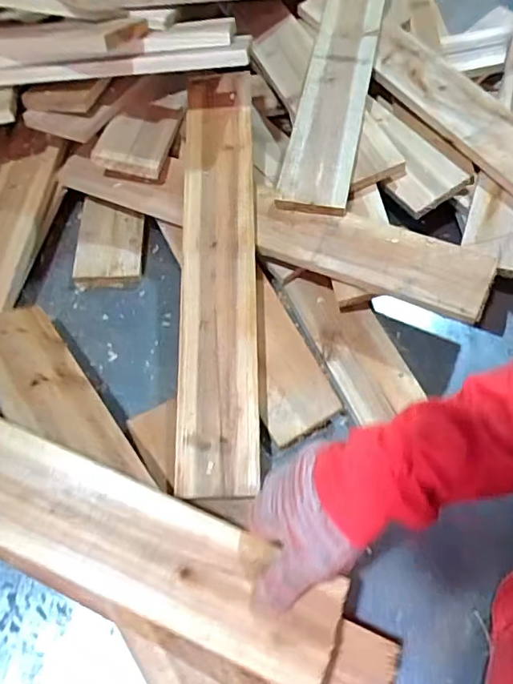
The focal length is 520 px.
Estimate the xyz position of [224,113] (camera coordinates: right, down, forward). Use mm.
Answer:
(-39, -274, 620)

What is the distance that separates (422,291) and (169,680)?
0.401 meters

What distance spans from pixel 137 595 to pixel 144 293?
35.0cm

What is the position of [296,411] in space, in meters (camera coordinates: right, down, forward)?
(0.040, 0.070, 0.524)

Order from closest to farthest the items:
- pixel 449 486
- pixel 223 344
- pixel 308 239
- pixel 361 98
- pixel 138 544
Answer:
pixel 449 486 → pixel 138 544 → pixel 223 344 → pixel 308 239 → pixel 361 98

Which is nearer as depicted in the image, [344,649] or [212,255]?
[344,649]

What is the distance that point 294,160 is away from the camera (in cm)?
58.9

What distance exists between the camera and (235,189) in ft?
1.892

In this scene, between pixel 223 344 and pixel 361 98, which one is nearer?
pixel 223 344

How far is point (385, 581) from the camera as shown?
45.7 cm

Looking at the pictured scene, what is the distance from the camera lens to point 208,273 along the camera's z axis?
54.7cm

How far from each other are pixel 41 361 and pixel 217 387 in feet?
0.564

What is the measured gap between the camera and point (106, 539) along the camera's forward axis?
374 mm

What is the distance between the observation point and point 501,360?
57.6 cm

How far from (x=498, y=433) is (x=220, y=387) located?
0.262m

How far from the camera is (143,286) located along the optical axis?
61.8 centimetres

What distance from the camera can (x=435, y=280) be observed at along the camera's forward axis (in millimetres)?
530

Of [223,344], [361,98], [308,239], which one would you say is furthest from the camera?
[361,98]

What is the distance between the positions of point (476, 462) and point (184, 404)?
0.275 meters

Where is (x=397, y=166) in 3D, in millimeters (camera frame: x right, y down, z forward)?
(164, -205, 603)

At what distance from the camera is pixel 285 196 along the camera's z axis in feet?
1.883

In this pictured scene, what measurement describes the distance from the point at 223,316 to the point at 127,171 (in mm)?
221

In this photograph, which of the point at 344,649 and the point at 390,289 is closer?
the point at 344,649
